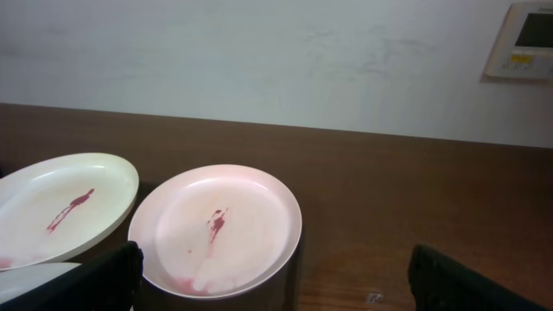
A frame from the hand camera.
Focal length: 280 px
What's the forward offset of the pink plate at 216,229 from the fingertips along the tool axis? Roughly 0.187 metres
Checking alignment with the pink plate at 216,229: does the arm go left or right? Left
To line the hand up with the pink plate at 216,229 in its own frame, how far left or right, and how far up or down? Left: 0.068 metres, then down: 0.142 metres
